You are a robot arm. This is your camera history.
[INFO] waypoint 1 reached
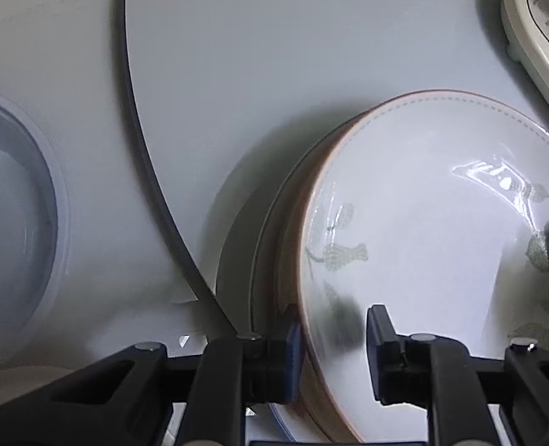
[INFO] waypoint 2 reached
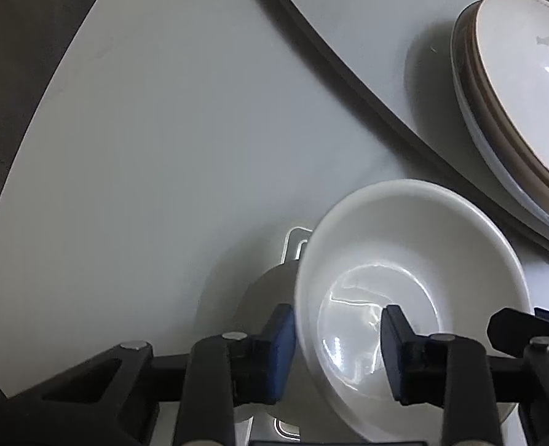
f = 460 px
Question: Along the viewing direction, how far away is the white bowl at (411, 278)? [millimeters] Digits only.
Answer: 207

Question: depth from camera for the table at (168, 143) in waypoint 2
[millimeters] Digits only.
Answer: 256

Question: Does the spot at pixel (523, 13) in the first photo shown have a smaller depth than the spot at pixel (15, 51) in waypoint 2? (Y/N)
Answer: Y

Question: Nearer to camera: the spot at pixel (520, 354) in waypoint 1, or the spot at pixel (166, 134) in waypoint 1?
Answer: spot at pixel (520, 354) in waypoint 1

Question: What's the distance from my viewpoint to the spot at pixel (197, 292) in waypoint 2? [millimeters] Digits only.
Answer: 234

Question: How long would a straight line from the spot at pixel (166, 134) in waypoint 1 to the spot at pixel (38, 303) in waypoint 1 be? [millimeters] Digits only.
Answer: 99

